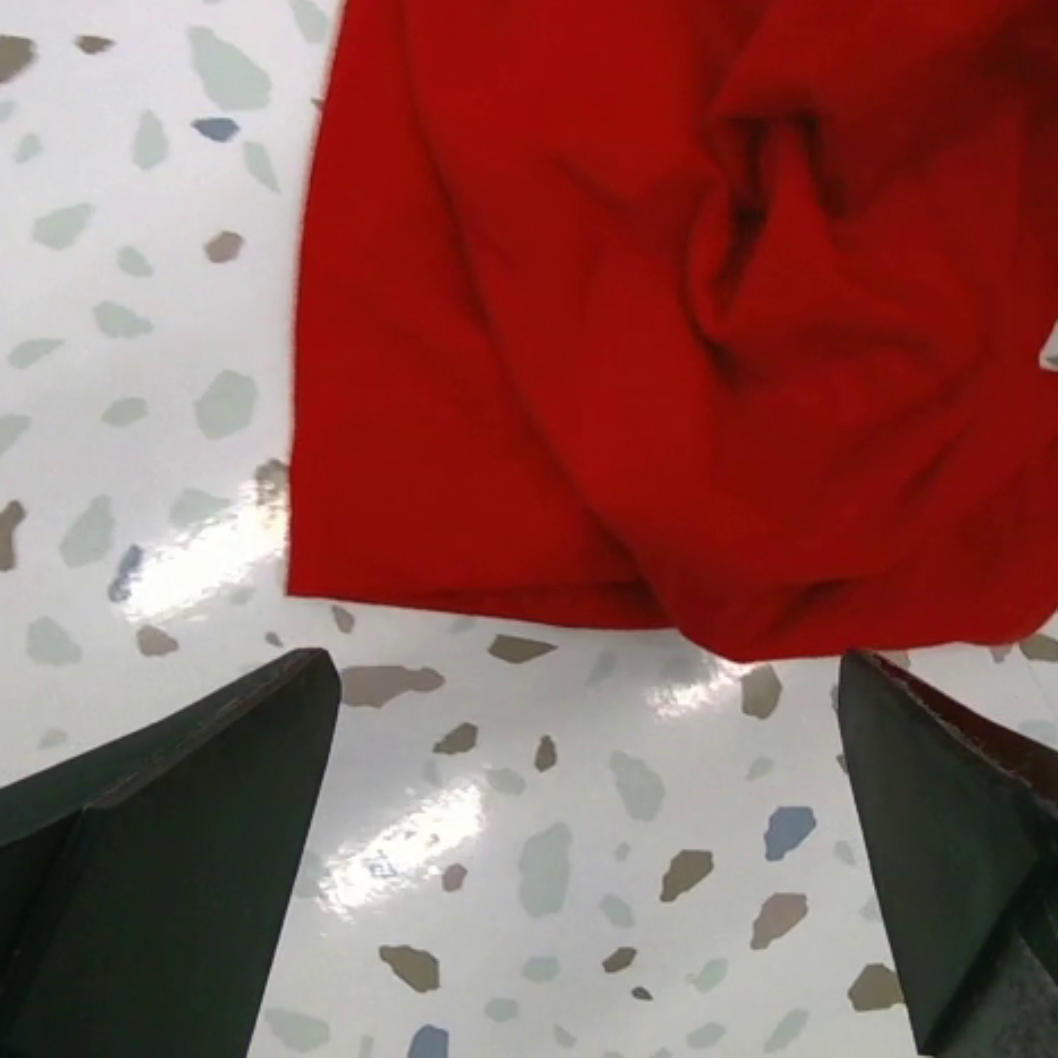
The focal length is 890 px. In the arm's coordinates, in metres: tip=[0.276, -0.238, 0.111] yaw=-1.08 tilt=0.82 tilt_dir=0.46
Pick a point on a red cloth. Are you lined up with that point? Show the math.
Red cloth: at (692, 263)
Where the gripper would land if lowered vertically: (587, 603)
Error right in the picture ≈ 0.026 m
Error up in the picture ≈ 0.086 m
Picture right, in the arm's axes = (cos(yaw), sin(yaw)) = (cos(-1.08), sin(-1.08)) = (0.471, -0.882)
Picture up, in the arm's axes = (-sin(yaw), cos(yaw)) = (0.882, 0.471)
Move = error right × picture right + error up × picture up = 0.026 × (0.471, -0.882) + 0.086 × (0.882, 0.471) = (0.088, 0.018) m
Goal = tip + move = (0.276, -0.238) + (0.088, 0.018) = (0.364, -0.220) m
Distance to move = √(0.088² + 0.018²) = 0.090 m
Lined up (within 0.02 m)? 0.090 ≥ 0.02, so no
